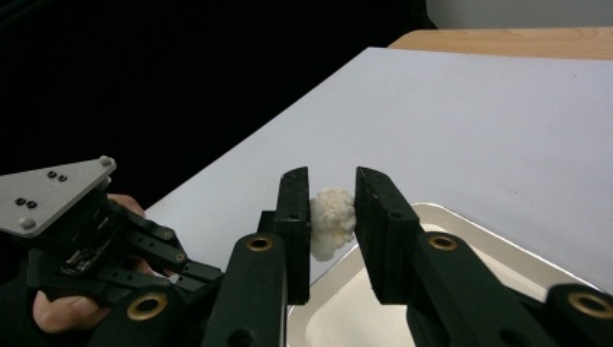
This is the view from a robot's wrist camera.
<question>Tell me how far into the scene point [80, 232] sits, measured from the camera. (in cm)</question>
<answer>Roughly 18 centimeters from the viewpoint.</answer>
<question>What's the depth to point [331, 153] (cm)?</question>
<answer>It's about 38 centimeters away.</answer>
<question>What distance is point [528, 169] from the camera at (cm)?</question>
<answer>Looks like 24 centimeters.</answer>
<question>farther from camera: point [406, 240] than point [45, 273]? (yes/no)</question>
<answer>no</answer>
<question>At what distance from the camera does point [424, 91] appear (cm)?</question>
<answer>I'd say 39 centimeters.</answer>
<question>Taking 50 centimeters as the threshold, is point [486, 146] beyond it from the camera? (yes/no)</question>
<answer>no</answer>
<question>Distance between point [80, 232] and point [486, 146] please
(in cm)</question>
<answer>I get 31 centimeters.</answer>
